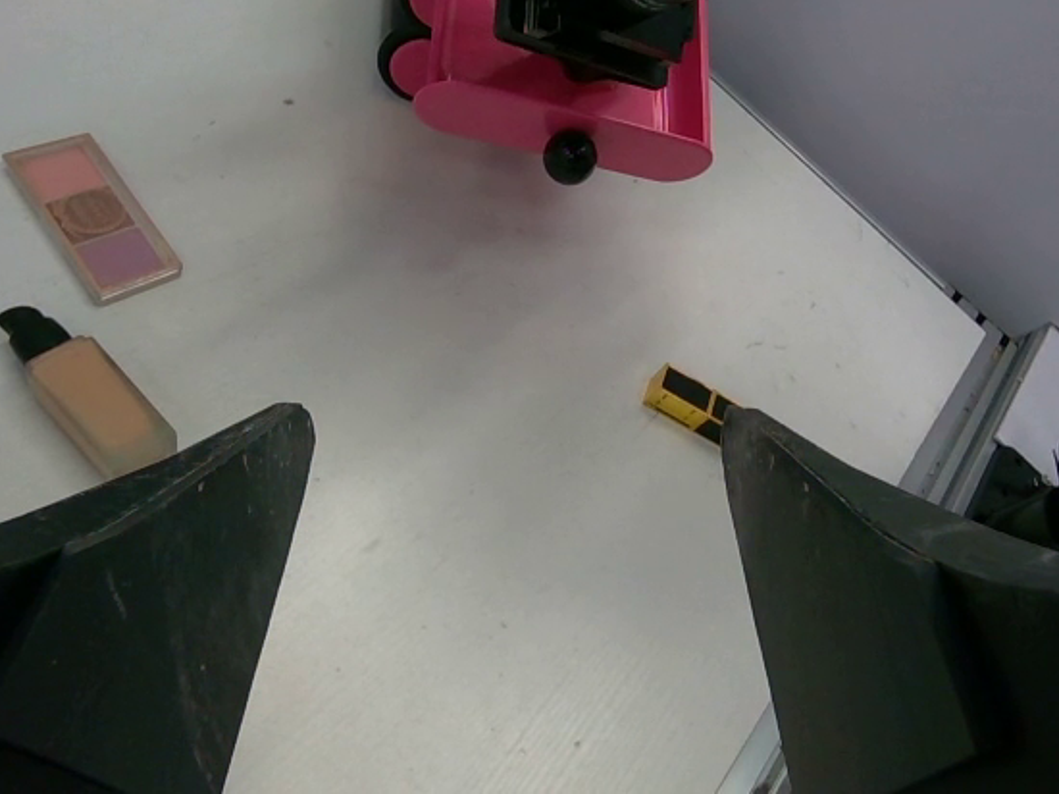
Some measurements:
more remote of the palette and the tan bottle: The palette.
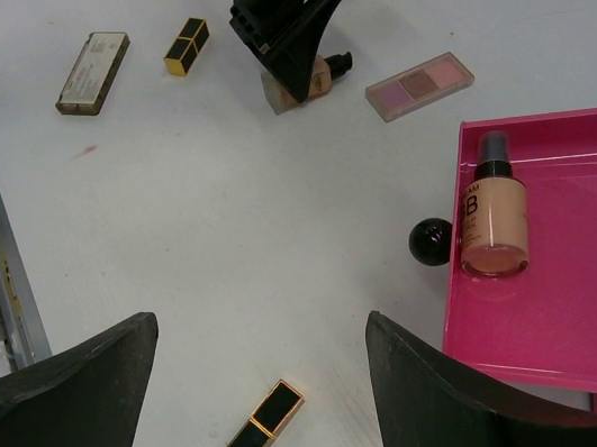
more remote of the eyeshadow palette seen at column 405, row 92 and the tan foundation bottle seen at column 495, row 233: The eyeshadow palette.
